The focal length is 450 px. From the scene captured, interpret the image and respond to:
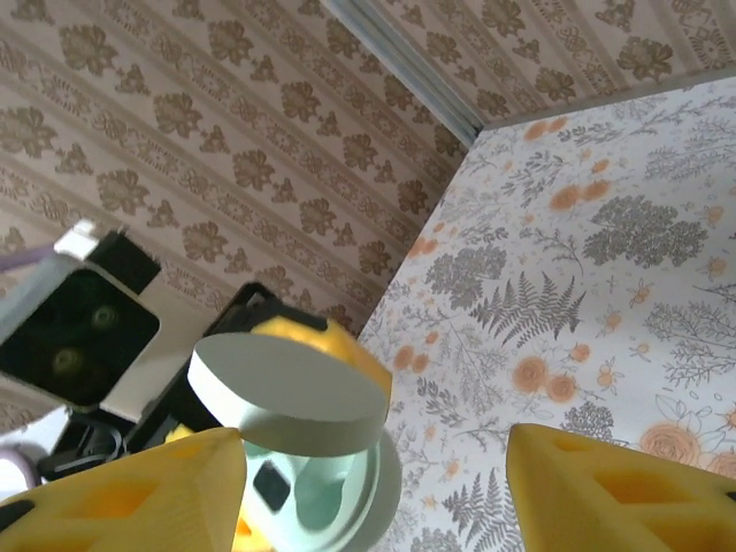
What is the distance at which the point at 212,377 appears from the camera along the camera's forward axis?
0.343ft

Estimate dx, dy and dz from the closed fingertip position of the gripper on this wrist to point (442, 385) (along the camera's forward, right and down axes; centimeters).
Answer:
(46.8, 8.7, 10.2)

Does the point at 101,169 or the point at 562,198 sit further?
the point at 101,169

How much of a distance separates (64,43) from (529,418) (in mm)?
749

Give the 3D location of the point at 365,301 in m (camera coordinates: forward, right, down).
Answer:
(0.861, -0.012, 0.050)

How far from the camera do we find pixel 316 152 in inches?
30.71

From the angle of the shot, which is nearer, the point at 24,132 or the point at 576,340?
the point at 576,340

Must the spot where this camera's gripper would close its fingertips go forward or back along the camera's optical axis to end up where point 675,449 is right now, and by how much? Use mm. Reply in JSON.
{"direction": "forward", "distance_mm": 243}

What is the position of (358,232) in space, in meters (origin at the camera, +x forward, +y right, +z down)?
(0.836, -0.024, -0.079)

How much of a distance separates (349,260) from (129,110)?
42.0cm

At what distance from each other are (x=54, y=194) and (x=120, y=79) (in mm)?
188

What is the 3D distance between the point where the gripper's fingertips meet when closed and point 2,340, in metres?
0.12

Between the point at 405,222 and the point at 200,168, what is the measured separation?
1.255 ft

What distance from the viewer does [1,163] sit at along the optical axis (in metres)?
0.59

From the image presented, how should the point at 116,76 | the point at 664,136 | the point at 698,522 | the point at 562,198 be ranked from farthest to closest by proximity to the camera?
1. the point at 116,76
2. the point at 562,198
3. the point at 664,136
4. the point at 698,522

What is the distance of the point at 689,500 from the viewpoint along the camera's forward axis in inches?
2.42

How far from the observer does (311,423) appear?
9.7cm

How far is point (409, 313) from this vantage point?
2.291ft

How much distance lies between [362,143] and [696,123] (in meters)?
0.50

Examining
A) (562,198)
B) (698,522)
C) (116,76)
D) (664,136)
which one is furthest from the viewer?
(116,76)

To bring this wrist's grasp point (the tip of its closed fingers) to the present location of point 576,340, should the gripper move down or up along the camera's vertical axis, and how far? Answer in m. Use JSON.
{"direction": "down", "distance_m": 0.030}

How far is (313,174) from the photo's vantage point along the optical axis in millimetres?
782

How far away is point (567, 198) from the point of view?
22.36 inches

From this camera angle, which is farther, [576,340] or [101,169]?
[101,169]

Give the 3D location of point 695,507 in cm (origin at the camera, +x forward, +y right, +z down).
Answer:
(5.9, 4.3, 3.1)

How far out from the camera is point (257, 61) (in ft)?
2.35
